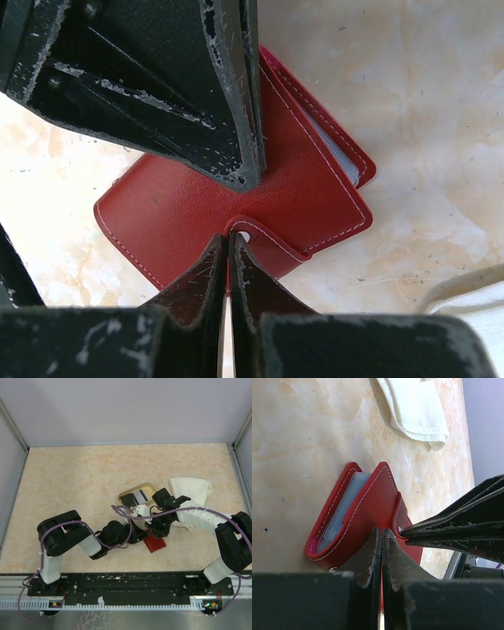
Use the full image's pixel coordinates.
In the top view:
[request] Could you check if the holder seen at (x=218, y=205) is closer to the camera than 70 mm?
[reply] No
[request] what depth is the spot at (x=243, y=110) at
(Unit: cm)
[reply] 9.9
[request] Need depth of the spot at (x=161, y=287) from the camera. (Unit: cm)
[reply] 16.9
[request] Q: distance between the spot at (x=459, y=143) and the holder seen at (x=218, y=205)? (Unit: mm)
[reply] 99
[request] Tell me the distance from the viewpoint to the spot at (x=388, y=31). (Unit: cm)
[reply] 13.1
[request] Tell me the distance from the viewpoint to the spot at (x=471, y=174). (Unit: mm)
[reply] 146
